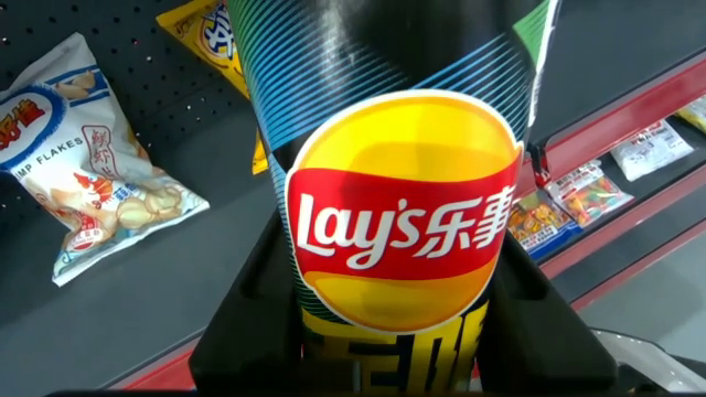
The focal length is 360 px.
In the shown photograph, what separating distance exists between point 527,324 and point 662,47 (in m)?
0.440

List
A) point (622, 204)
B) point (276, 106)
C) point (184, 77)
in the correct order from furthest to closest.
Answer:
point (622, 204)
point (184, 77)
point (276, 106)

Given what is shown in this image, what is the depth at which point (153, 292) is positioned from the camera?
0.364 m

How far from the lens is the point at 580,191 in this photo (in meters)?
0.705

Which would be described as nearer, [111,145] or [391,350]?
[391,350]

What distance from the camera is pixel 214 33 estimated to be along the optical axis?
36.6 cm

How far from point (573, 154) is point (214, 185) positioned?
386 millimetres

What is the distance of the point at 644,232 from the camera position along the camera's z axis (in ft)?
3.257

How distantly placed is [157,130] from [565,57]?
498 millimetres

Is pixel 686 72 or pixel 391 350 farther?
pixel 686 72

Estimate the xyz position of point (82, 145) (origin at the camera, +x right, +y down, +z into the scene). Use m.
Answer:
(-0.265, -0.058, 0.349)

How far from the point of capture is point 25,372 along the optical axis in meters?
0.354

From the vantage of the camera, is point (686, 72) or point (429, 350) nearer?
point (429, 350)

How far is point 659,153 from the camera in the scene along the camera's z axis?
71.8 cm

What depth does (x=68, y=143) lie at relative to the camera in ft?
1.127

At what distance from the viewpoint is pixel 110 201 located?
1.164ft

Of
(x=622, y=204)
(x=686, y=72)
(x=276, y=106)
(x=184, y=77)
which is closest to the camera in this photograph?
(x=276, y=106)

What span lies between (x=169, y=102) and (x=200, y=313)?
0.277 m

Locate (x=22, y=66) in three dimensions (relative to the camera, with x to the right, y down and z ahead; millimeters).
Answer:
(-342, -143, 371)

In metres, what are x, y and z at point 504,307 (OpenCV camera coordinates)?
(0.030, 0.020, 0.072)

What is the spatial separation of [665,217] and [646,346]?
0.391 m

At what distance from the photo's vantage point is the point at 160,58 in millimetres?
418

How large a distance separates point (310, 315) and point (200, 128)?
0.487 meters
